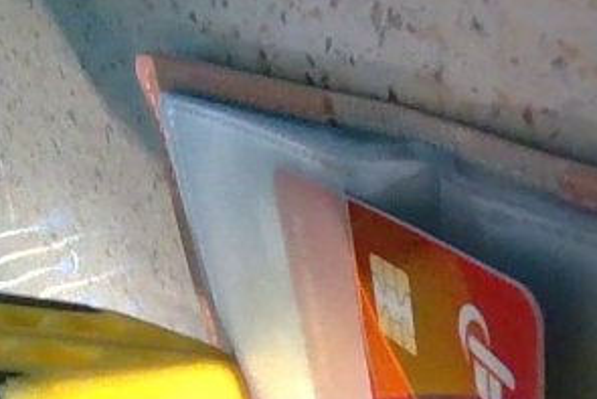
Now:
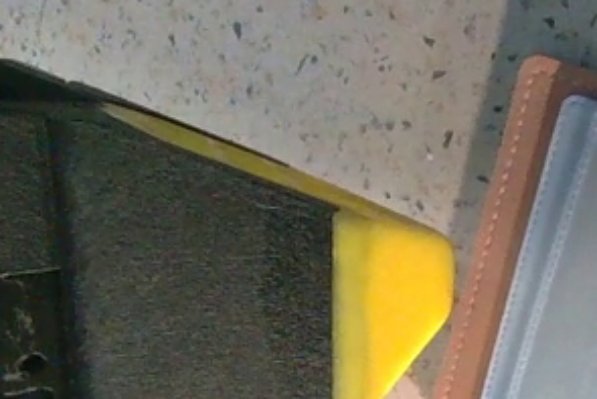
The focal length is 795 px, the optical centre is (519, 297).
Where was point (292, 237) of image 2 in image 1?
moved
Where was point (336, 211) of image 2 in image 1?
moved
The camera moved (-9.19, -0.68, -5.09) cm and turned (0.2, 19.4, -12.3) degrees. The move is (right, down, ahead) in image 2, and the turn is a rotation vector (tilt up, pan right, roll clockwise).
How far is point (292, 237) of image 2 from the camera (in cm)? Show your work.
Same point in image 1: it moved, so can't triangulate
Depth ≈ 10.7 cm
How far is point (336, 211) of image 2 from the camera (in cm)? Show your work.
Same point in image 1: it moved, so can't triangulate
Depth ≈ 11.0 cm
